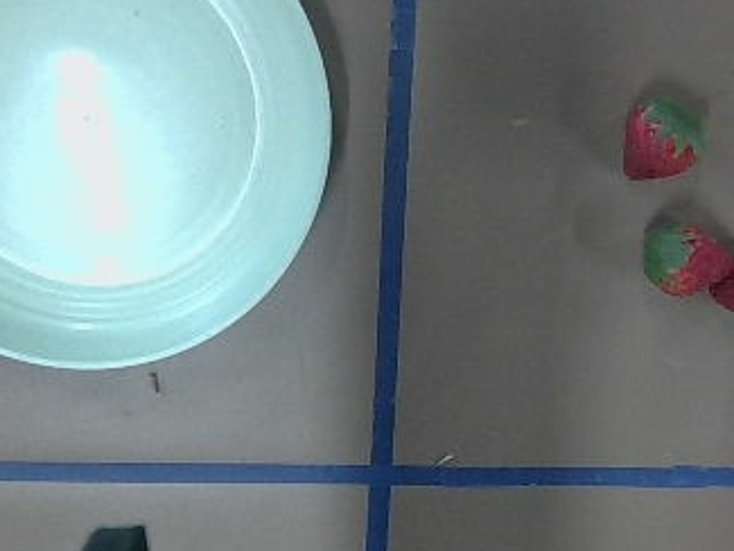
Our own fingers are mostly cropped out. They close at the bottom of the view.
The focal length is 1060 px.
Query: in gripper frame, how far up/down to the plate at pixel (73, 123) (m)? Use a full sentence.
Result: In the gripper's own frame, the vertical correction needed to align with the plate at pixel (73, 123) is 0.050 m up.
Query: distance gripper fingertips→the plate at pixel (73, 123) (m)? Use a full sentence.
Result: Distance from the claw tips to the plate is estimated at 0.314 m.
